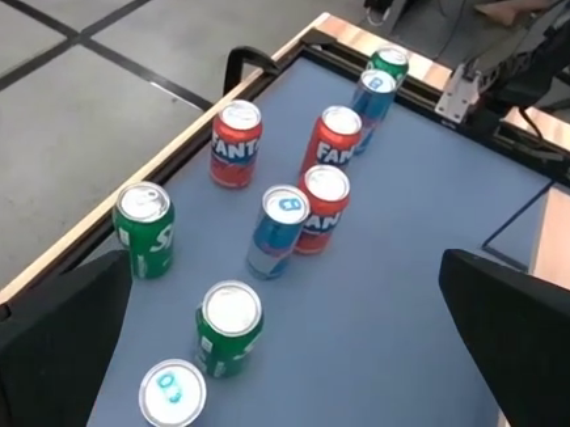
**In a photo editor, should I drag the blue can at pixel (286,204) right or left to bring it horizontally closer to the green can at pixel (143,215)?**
left

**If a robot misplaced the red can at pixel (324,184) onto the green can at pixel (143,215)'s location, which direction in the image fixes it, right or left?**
right

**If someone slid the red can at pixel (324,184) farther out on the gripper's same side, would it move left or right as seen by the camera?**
right

